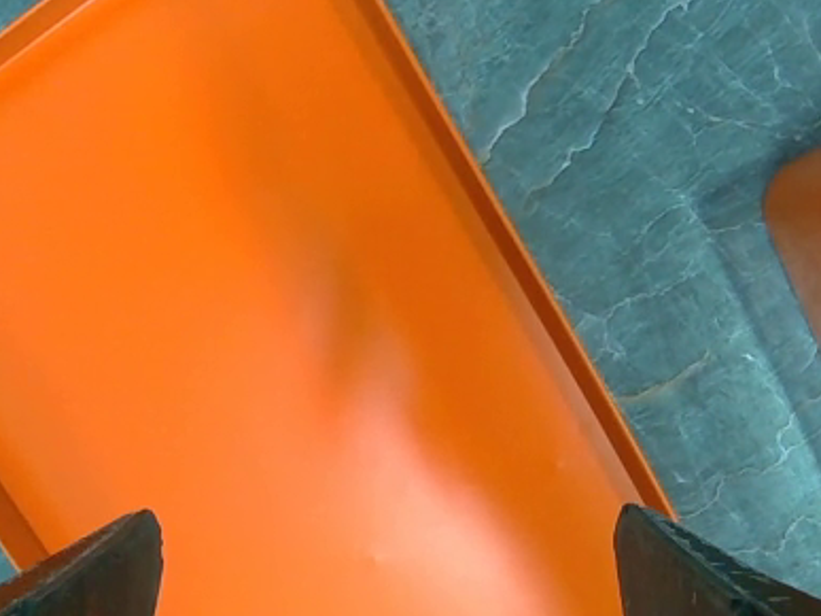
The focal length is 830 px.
Q: my fingertips and the point at <236, 336>: how far apart in inches?
A: Distance from the fingertips to the point at <236, 336>: 5.6 in.
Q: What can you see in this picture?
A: I see a shallow, empty orange tray lying on a dark teal, marble-patterned surface with pale veins, with part of another orange-brown object at the right edge and the dark tips of my gripper at the bottom.
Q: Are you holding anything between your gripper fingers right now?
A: No, nothing is gripped.
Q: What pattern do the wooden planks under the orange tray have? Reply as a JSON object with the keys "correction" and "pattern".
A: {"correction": "The surface under the tray doesn't look like wooden planks; it is teal and looks like marble or stone.", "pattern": "pale, irregular veins"}
